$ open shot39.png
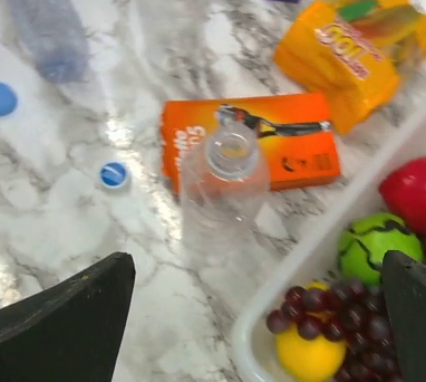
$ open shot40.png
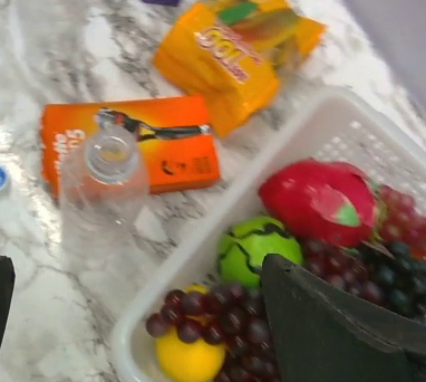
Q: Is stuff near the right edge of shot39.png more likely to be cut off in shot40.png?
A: no
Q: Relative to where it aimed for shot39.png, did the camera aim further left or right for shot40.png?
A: right
